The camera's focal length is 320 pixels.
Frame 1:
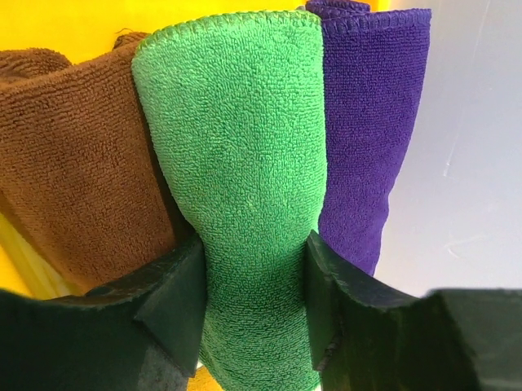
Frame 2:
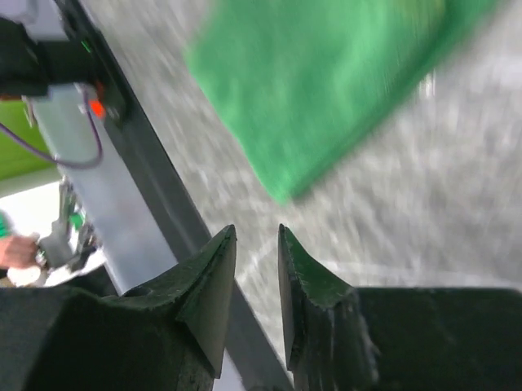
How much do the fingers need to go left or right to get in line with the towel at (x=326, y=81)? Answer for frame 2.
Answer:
right 4.2 centimetres
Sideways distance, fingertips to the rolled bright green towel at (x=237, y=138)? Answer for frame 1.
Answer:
left 0.4 centimetres
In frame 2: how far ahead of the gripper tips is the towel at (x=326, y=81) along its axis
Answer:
10.3 centimetres
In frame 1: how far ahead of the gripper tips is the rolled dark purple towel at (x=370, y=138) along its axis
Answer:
3.2 centimetres
